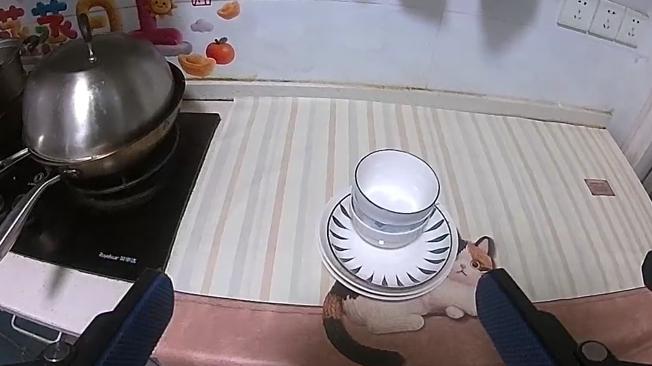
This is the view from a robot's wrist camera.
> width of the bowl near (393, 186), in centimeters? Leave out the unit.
11.7
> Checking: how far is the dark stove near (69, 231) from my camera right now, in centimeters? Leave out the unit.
53.3
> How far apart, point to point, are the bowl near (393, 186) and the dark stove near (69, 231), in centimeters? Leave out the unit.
54.6
